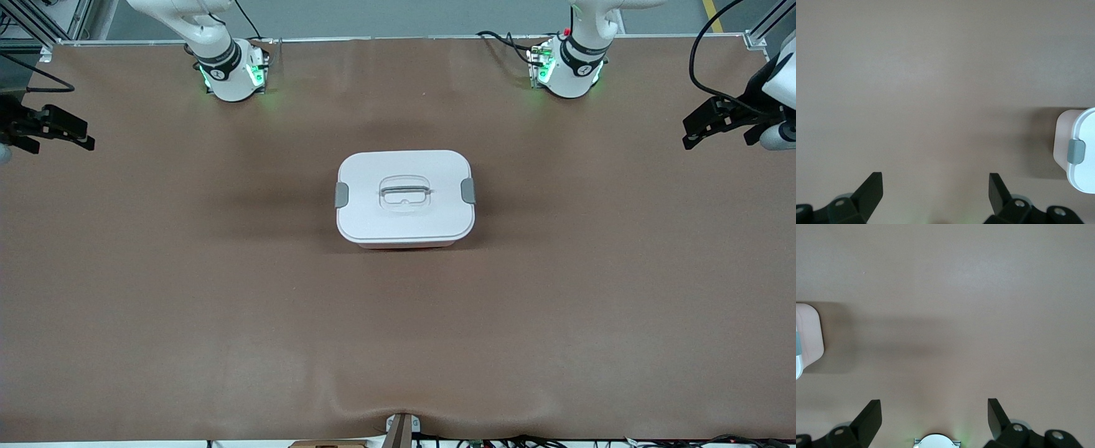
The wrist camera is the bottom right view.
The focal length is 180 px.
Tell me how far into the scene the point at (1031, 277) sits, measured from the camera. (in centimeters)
55 cm
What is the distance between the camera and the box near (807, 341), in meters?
0.53 m
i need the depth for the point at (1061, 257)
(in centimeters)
54 cm
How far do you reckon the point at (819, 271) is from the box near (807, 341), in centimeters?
23 cm
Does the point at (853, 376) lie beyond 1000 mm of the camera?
Nope
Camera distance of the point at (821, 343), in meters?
0.60 m
